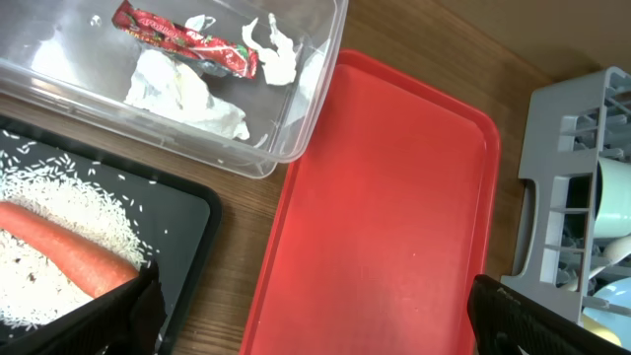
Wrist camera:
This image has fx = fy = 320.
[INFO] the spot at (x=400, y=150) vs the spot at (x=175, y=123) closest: The spot at (x=175, y=123)
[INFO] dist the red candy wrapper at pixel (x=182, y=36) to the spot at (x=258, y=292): 27cm
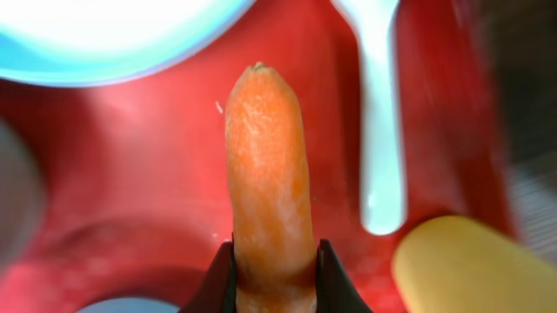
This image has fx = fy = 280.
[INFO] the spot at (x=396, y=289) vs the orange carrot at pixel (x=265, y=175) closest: The orange carrot at pixel (x=265, y=175)
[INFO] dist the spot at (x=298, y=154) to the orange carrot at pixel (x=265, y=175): 1cm
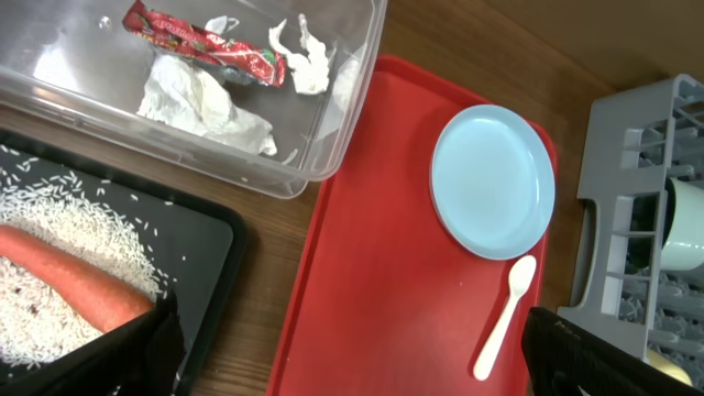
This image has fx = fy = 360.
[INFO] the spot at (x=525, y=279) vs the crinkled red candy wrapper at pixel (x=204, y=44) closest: The crinkled red candy wrapper at pixel (x=204, y=44)
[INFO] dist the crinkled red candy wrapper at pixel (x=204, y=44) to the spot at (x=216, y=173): 11cm
